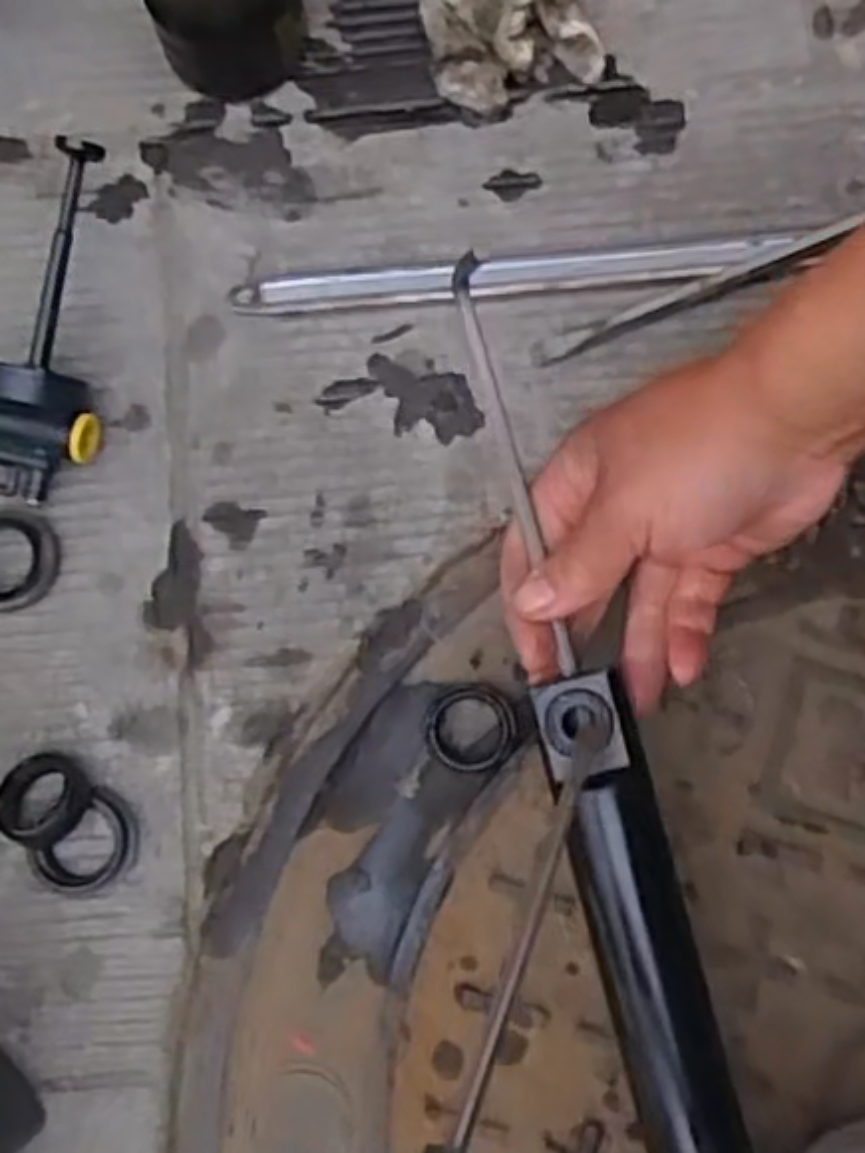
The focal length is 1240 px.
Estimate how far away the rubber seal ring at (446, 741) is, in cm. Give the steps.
Endpoints: (424, 727), (520, 727)
True size ≈ 3.9 cm
Size in the image = 520 − 424 = 96 px
Depth = focal length × true size / size in the image = 1240 × 3.9 / 96 = 50.4 cm
